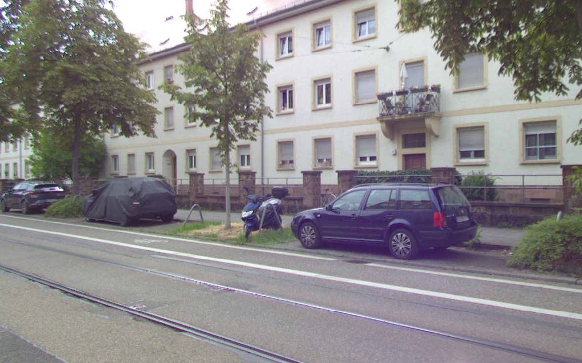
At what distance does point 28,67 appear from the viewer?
23180 mm

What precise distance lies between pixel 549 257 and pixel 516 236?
390 centimetres

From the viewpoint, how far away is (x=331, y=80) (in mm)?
24951

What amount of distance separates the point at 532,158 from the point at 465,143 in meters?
2.75

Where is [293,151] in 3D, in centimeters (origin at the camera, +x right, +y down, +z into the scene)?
(20, -157, 2680)

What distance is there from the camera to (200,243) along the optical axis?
13.4 metres

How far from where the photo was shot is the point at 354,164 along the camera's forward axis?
78.7ft

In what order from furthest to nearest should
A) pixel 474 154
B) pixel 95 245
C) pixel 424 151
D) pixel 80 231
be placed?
pixel 424 151 → pixel 474 154 → pixel 80 231 → pixel 95 245

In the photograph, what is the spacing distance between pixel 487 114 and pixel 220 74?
1089 cm

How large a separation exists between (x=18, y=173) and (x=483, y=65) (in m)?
53.5

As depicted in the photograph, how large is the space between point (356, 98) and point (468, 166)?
669 centimetres

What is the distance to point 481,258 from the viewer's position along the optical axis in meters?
9.55

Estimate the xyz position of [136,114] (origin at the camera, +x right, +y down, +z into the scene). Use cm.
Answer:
(-669, -286, 2199)

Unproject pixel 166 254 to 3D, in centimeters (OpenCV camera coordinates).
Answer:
(-263, 152, 1076)

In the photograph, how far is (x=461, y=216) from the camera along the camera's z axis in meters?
9.28

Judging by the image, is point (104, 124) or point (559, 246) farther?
point (104, 124)

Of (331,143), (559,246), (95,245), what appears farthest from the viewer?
(331,143)

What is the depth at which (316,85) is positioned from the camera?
2583cm

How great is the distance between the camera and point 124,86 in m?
23.3

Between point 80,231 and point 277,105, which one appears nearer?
point 80,231

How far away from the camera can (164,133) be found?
3593 centimetres

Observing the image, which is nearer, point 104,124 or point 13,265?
point 13,265

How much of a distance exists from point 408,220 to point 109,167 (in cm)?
3663
